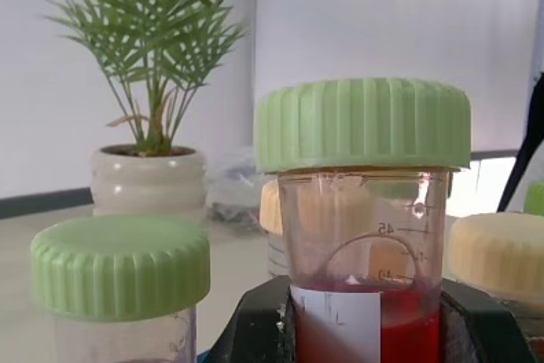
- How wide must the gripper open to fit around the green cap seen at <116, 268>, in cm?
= 3.4
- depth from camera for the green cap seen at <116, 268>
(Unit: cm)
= 10.1
